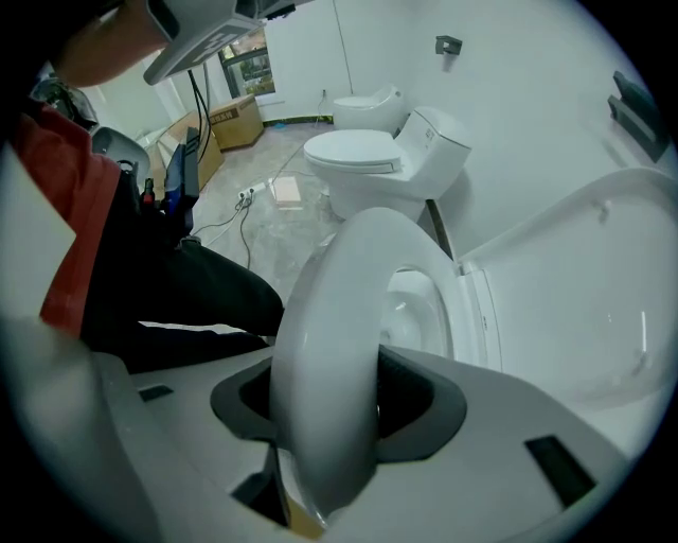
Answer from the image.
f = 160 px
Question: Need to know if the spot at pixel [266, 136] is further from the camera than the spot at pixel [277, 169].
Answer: Yes.

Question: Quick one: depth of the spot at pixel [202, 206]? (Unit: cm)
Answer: Roughly 104.2 centimetres.

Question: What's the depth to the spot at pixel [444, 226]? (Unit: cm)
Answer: Roughly 86.8 centimetres.

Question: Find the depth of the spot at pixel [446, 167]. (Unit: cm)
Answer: Roughly 51.0 centimetres.

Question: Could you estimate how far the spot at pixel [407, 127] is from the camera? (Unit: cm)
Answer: Roughly 62.7 centimetres.

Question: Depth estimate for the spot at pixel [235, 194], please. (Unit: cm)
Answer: Roughly 108.1 centimetres.

